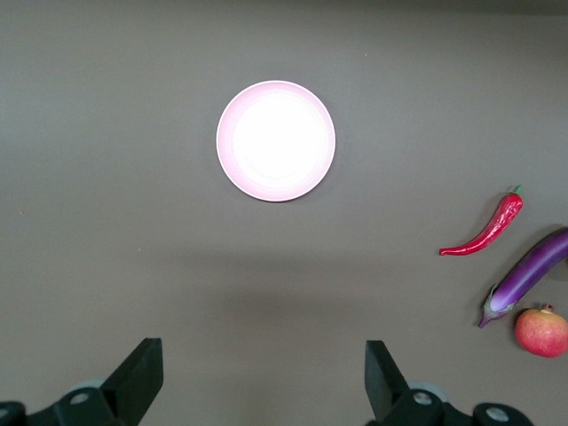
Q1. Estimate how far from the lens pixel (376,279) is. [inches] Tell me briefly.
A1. Pixel (376,279) lies at roughly 24.2 inches from the camera.

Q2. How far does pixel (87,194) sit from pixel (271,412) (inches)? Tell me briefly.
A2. Pixel (271,412) and pixel (87,194) are 20.6 inches apart.

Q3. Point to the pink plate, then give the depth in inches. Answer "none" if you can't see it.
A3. (276,140), 23.0 inches

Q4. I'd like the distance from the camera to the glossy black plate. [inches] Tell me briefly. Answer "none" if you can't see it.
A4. none

